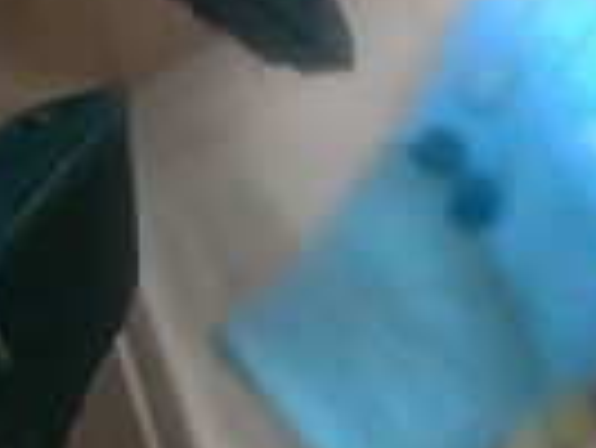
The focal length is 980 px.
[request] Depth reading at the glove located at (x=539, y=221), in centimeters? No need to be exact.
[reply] roughly 20 cm
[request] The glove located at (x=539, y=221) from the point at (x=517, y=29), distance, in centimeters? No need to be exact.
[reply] roughly 5 cm
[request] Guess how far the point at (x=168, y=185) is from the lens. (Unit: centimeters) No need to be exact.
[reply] roughly 27 cm
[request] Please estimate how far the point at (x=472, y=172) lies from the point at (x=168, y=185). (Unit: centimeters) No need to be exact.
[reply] roughly 10 cm
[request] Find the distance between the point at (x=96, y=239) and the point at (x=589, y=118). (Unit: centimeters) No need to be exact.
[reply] roughly 14 cm
